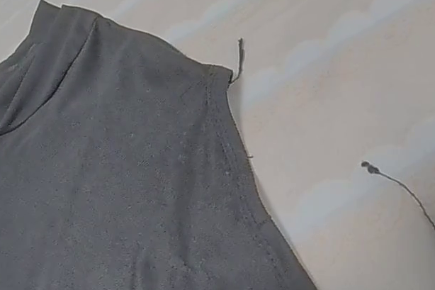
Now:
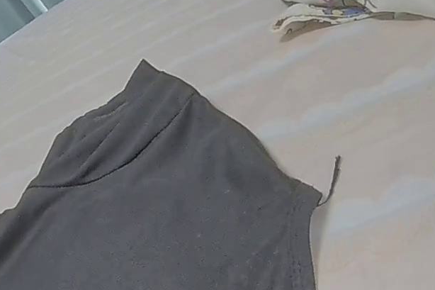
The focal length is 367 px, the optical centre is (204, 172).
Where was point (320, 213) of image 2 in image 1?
[234, 88]
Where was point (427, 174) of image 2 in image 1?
[320, 36]
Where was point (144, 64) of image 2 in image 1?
[43, 4]
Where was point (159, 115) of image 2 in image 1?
[69, 46]
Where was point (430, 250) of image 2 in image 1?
[334, 94]
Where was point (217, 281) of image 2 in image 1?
[158, 167]
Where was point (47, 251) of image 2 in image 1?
out of view
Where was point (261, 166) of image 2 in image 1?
[174, 62]
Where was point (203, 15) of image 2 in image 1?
out of view
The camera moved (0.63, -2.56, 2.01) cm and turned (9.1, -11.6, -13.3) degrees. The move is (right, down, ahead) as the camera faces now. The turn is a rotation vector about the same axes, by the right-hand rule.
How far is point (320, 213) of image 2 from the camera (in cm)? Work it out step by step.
In image 1: (234, 88)
Lens distortion: small
With the camera's turn undone = (234, 88) rotated by (-9.1, 11.6, 13.3) degrees = (322, 163)
Disparity in y = 163 - 213 = -50 px
Pixels from centre = 163 - 172 = -9 px
Depth = (focal length * move down - pixels from centre * move ahead) / disparity = (367 * (-2.56) - (-9) * 2.01) / (-50) = (-939.52 - (-18.09)) / (-50) = -921.43 / (-50) = 18.4 cm
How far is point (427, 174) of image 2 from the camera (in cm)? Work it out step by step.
In image 1: (320, 36)
Lens distortion: too large to triangulate
Estimated depth ~ 16.3 cm
